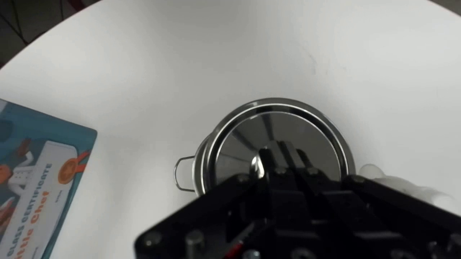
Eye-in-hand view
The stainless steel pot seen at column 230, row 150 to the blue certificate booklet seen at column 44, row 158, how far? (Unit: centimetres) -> 18.5cm
